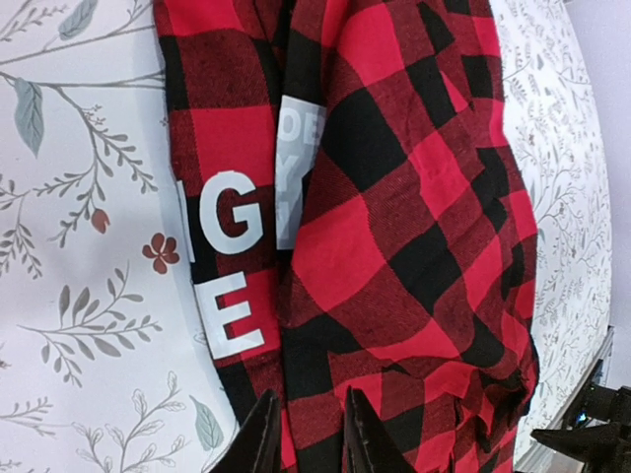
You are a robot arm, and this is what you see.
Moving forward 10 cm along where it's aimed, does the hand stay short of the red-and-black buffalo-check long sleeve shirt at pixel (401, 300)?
Nope.
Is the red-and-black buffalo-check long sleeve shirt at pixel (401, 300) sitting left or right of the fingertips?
right
